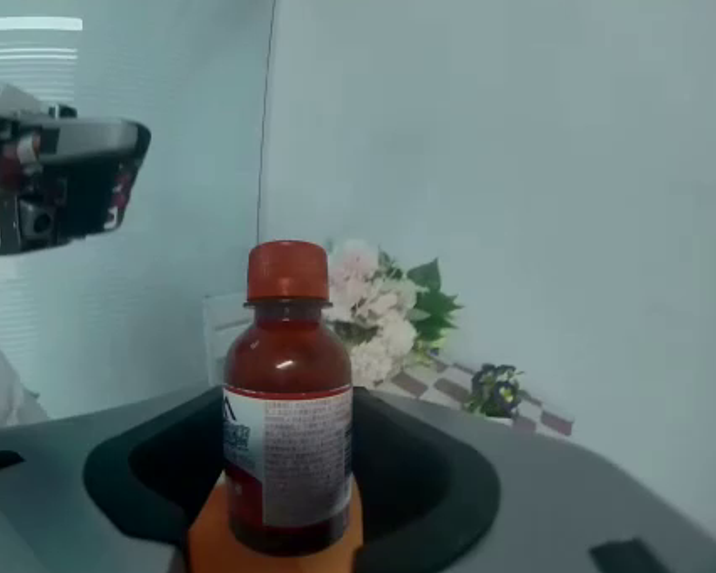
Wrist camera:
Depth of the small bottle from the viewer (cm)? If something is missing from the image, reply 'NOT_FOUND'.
About 7.4 cm
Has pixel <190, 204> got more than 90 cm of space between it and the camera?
Nope
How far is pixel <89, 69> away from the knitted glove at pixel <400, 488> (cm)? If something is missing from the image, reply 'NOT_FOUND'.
NOT_FOUND
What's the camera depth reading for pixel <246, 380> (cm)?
About 7.2 cm
